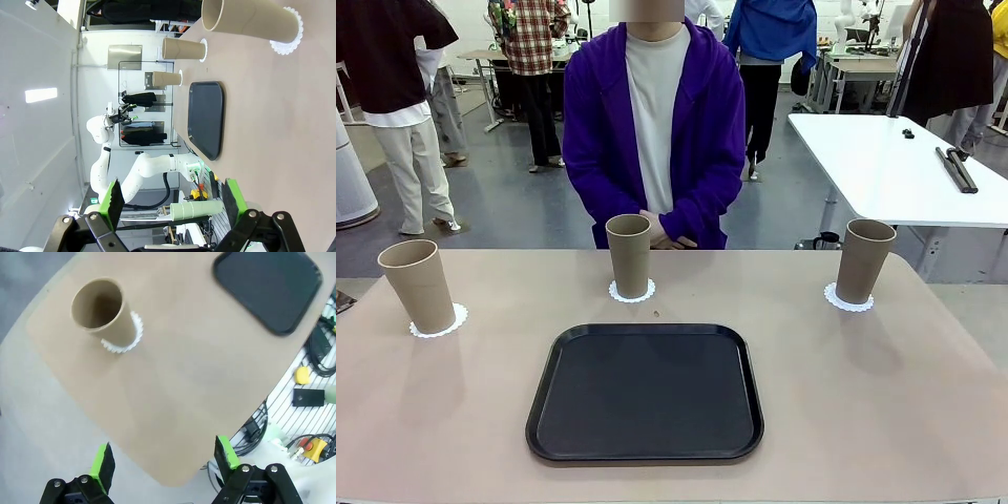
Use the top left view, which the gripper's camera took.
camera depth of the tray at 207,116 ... 69 cm
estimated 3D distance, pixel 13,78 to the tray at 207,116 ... 217 cm
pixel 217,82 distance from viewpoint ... 56 cm
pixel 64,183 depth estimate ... 327 cm
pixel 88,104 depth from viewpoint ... 409 cm
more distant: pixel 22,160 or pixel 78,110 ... pixel 78,110
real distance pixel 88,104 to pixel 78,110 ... 30 cm
